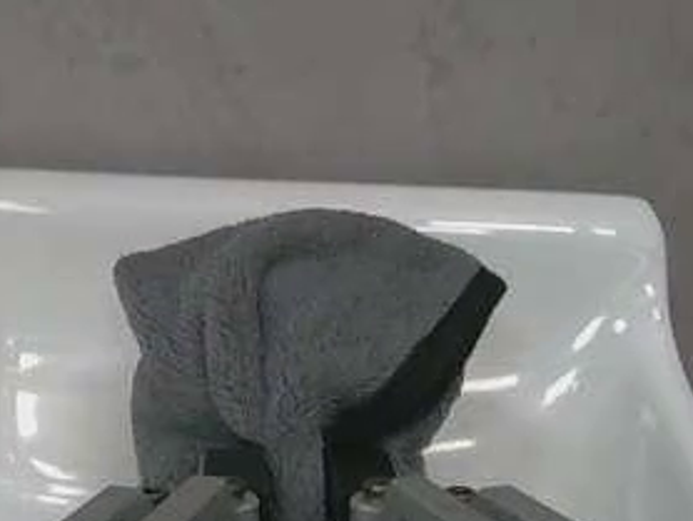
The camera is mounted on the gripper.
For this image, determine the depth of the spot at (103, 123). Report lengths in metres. Approximately 0.318 metres.
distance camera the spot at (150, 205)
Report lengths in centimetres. 31.3 centimetres or so.
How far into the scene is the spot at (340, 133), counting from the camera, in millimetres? 329 millimetres or so.
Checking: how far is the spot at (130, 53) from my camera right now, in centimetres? 30.6 centimetres from the camera.
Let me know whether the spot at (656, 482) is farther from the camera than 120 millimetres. yep
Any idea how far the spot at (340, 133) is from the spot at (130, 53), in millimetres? approx 74 millimetres
